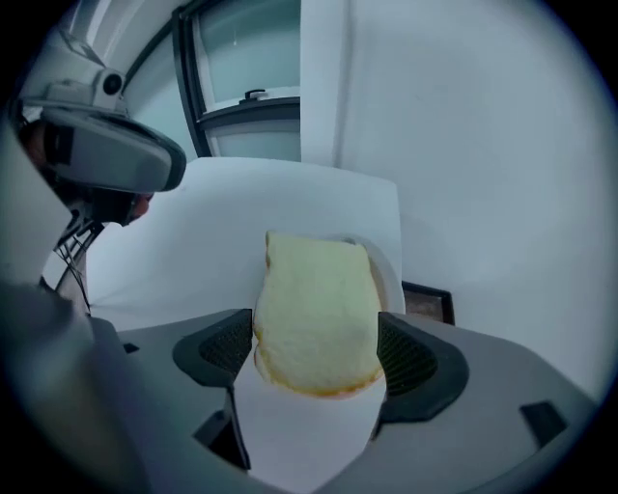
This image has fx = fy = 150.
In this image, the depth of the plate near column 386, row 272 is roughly 17.1 centimetres.
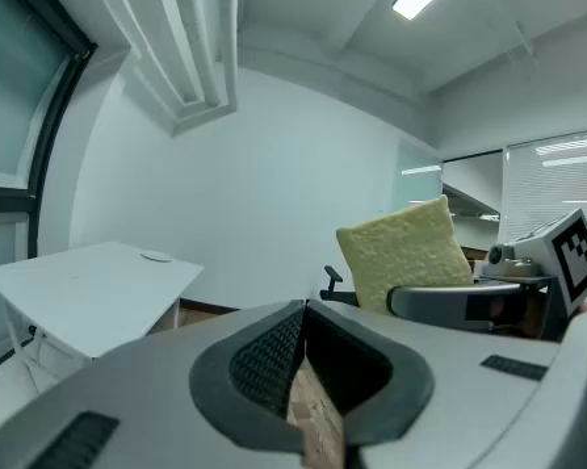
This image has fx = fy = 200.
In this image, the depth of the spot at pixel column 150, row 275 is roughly 76.6 centimetres.
